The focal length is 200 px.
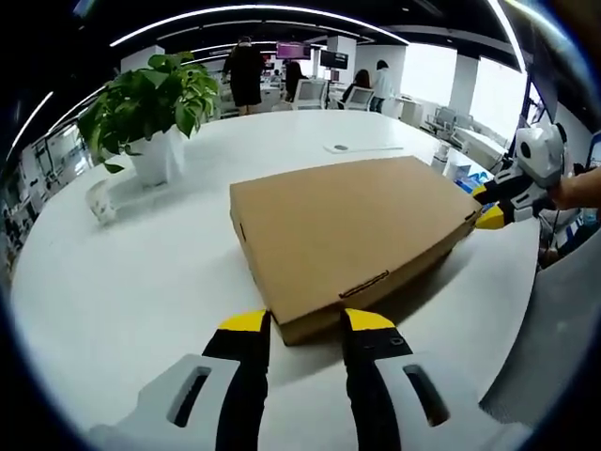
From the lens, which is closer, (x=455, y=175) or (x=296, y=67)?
(x=455, y=175)

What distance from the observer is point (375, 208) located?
0.567ft

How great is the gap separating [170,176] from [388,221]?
1.531 feet

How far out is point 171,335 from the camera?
15.5 cm

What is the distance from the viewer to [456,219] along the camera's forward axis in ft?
0.554

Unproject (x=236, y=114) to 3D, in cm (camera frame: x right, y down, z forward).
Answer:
(-104.6, -161.2, 246.2)

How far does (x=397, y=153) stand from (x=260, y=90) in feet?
9.165

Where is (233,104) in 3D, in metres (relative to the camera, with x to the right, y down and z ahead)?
(-1.085, -1.746, 2.384)

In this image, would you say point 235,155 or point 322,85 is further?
point 322,85

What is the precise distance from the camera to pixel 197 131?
1.299ft

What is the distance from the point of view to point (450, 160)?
59.2cm

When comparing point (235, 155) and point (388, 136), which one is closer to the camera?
point (235, 155)

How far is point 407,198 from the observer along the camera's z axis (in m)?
0.188

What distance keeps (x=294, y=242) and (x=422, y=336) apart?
18.1 cm

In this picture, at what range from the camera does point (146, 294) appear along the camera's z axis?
7.22 inches

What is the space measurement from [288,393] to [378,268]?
14.0cm

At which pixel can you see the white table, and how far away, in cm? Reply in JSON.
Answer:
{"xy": [141, 272], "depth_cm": 20.5}

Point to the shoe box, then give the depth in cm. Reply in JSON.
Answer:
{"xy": [353, 225], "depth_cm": 15.5}

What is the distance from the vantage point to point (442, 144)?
0.319 meters
